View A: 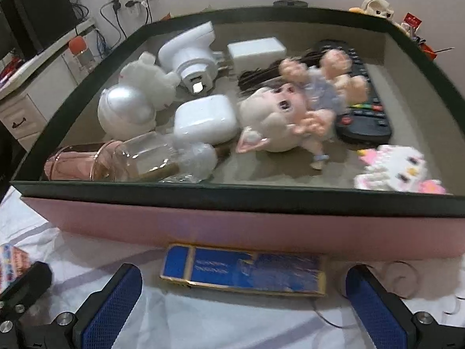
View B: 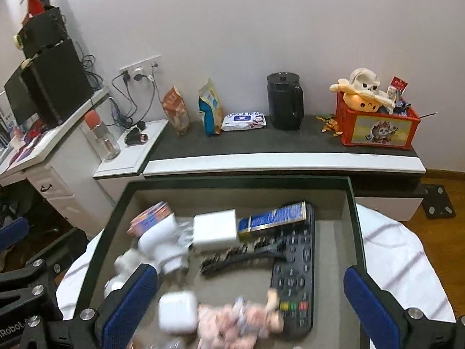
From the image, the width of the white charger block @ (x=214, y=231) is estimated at 5.1 cm.
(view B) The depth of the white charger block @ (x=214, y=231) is 24.4 cm.
